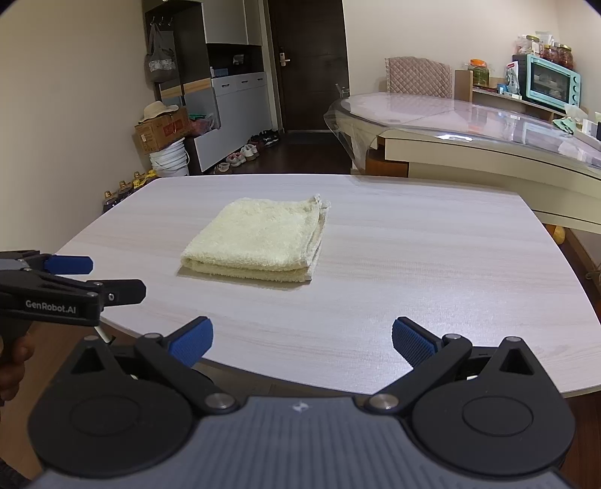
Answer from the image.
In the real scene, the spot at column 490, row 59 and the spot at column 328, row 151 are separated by 71.0 inches, point to point.
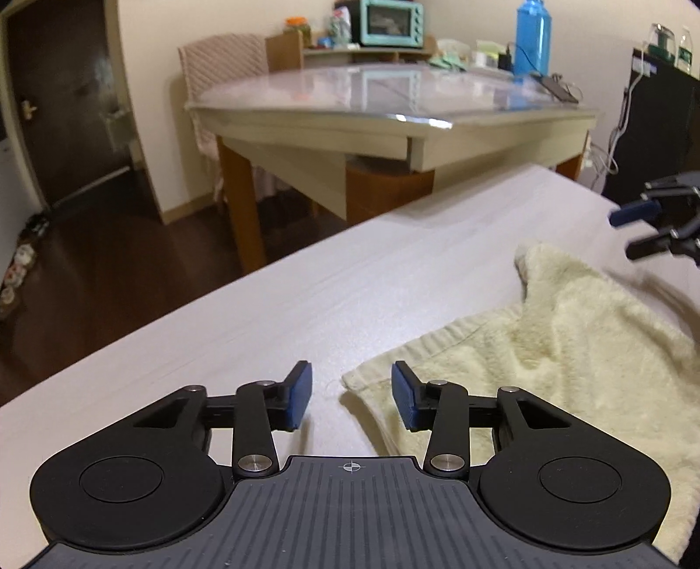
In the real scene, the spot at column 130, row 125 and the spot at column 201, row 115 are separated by 85.1 inches, point to point.
